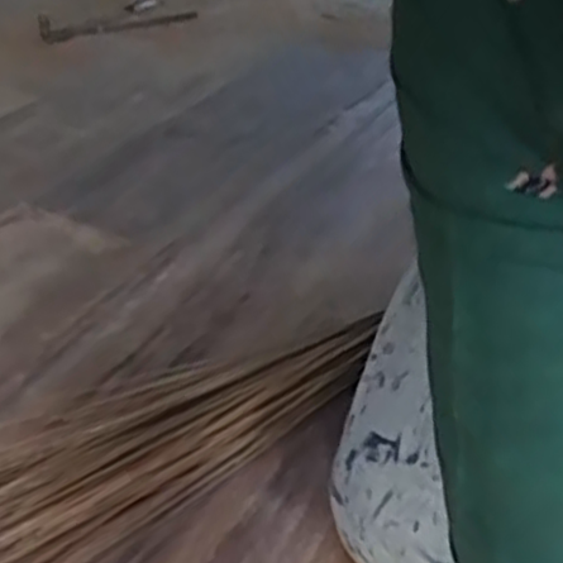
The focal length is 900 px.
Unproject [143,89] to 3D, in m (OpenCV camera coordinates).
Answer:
(-0.183, -0.256, 1.192)

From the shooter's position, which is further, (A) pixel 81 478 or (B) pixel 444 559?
(A) pixel 81 478

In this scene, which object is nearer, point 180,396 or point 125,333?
point 180,396

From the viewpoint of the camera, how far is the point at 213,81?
1231 mm

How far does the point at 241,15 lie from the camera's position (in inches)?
58.67

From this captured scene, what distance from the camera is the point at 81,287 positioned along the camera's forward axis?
32.16 inches

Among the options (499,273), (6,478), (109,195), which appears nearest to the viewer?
(499,273)

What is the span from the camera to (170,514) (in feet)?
1.974

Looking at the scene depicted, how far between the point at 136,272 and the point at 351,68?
620 mm

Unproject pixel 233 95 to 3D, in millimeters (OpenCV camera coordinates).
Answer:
(-65, -249, 1207)

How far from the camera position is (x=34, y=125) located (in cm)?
112.2

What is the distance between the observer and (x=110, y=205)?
0.954 meters

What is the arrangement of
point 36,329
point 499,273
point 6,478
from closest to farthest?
point 499,273, point 6,478, point 36,329

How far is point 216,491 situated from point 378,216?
42.0cm

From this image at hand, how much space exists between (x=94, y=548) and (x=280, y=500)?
13.3cm

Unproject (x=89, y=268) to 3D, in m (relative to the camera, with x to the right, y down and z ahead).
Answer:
(-0.183, -0.012, 0.848)

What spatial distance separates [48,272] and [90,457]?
0.288m

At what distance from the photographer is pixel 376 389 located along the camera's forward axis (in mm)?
546

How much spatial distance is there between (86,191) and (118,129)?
0.541 ft

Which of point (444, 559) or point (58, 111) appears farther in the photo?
point (58, 111)

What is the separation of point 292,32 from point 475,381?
1.268 m

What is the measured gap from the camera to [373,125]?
1.172m

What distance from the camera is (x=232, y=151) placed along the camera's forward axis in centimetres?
108.7
